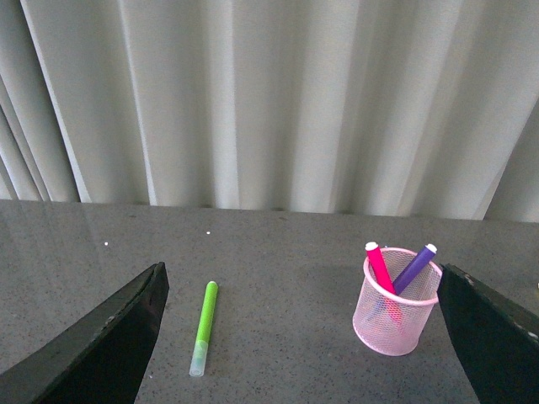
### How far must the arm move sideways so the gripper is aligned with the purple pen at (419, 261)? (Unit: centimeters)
Estimate: 15.2 centimeters right.

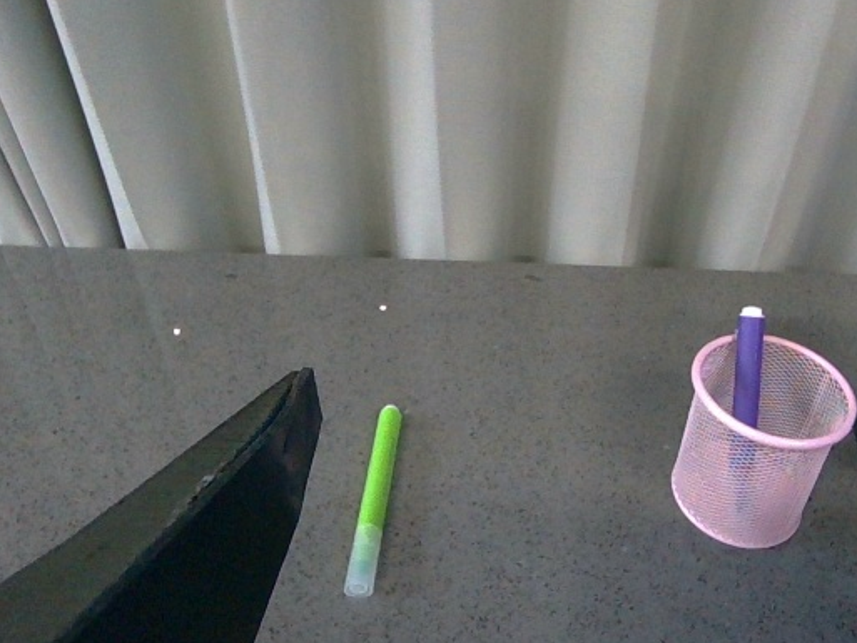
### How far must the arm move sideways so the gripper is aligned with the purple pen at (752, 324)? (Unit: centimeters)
Estimate: 12.7 centimeters right.

